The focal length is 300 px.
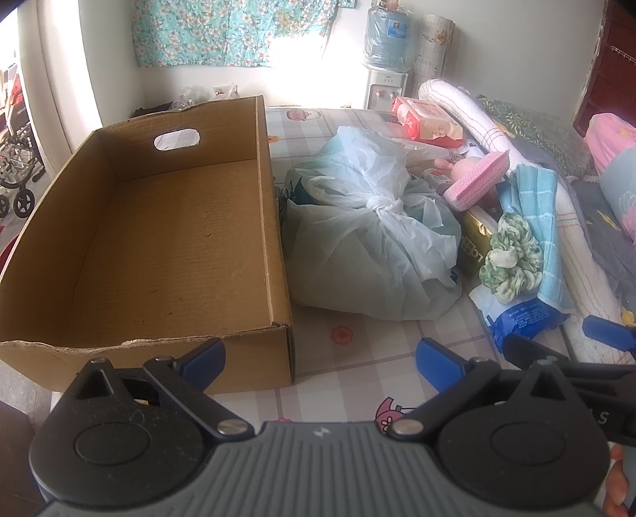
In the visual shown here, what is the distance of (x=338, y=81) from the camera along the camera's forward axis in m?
1.698

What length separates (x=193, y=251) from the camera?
343 millimetres

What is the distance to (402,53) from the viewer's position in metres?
1.399

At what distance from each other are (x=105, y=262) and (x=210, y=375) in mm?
327

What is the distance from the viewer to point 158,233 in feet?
1.183

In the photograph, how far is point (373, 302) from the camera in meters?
0.272

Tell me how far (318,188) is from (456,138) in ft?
1.348

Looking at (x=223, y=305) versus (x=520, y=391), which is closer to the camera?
(x=520, y=391)

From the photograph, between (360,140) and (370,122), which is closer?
(360,140)

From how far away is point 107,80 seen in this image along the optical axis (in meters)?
1.076

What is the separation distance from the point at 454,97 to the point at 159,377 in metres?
0.750

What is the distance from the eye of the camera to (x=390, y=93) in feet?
5.158

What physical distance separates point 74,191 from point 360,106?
1.787 metres

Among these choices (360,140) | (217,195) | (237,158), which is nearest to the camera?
(360,140)

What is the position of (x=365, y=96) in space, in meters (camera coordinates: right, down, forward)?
(0.272, -1.071, 1.586)

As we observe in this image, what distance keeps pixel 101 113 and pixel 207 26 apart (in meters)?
0.828

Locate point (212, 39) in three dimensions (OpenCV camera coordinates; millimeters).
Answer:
(-678, -1444, 1342)

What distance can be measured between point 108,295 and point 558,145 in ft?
2.985

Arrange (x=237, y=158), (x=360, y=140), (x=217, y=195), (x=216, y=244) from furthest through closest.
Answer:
(x=237, y=158)
(x=217, y=195)
(x=216, y=244)
(x=360, y=140)

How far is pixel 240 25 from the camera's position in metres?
1.307

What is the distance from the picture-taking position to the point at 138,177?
0.438m

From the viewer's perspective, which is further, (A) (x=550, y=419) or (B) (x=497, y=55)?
(B) (x=497, y=55)

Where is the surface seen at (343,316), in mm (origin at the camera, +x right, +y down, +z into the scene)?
(23, 47, 300)
